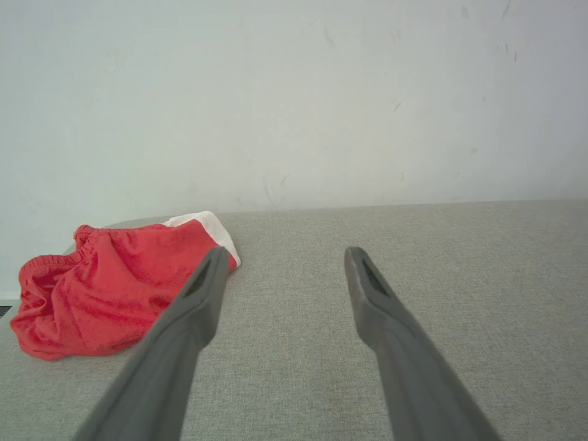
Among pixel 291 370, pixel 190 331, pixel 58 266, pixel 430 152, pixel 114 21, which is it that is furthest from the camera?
pixel 430 152

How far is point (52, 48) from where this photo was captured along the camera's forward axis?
0.473m

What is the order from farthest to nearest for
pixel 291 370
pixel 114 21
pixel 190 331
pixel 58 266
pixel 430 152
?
pixel 430 152 → pixel 114 21 → pixel 58 266 → pixel 291 370 → pixel 190 331

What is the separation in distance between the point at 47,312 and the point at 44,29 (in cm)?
45.9

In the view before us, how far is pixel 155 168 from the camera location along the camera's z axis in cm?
58.3

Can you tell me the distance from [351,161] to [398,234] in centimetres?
22.9

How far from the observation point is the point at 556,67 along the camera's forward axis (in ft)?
1.552

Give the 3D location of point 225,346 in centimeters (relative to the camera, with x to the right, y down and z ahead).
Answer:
(-5.9, 10.9, 25.4)

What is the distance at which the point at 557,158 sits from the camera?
21.57 inches

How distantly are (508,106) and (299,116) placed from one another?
35.9 cm

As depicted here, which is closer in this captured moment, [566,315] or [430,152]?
[566,315]

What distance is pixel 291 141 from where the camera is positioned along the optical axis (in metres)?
0.550

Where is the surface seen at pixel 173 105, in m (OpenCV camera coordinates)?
(-0.208, -0.197, 0.521)

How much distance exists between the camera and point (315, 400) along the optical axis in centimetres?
21.2

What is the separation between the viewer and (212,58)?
48.3 cm

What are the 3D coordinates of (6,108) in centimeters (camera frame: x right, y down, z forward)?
(-51.3, -20.0, 52.3)

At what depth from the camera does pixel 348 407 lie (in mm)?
207

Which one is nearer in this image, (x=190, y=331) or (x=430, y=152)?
(x=190, y=331)

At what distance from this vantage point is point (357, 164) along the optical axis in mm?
568

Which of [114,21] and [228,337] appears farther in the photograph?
[114,21]

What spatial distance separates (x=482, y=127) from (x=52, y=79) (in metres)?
0.740

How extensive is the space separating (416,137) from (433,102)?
62 mm

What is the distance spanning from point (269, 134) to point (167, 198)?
9.93 inches
